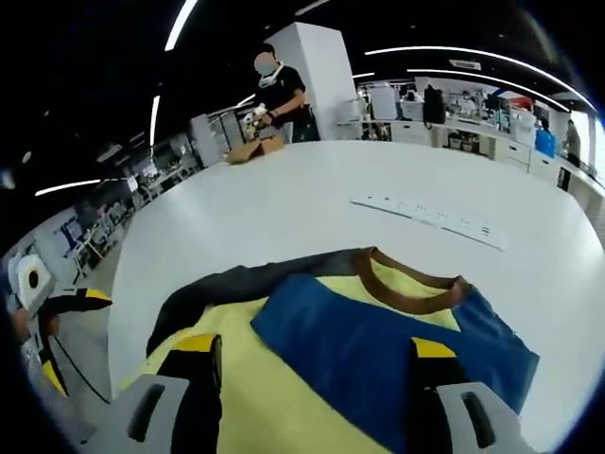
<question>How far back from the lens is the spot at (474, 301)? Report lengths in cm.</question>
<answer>Approximately 15.4 cm.</answer>
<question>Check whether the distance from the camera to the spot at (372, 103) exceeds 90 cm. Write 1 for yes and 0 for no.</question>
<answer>1</answer>
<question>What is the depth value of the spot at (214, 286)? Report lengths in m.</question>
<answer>Approximately 0.255 m.</answer>
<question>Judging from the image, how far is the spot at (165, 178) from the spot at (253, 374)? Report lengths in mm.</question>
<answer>Approximately 5290 mm.</answer>
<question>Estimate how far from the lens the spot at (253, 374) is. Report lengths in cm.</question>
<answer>Approximately 15.6 cm.</answer>
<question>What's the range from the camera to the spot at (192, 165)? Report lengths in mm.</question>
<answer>Approximately 4687 mm.</answer>
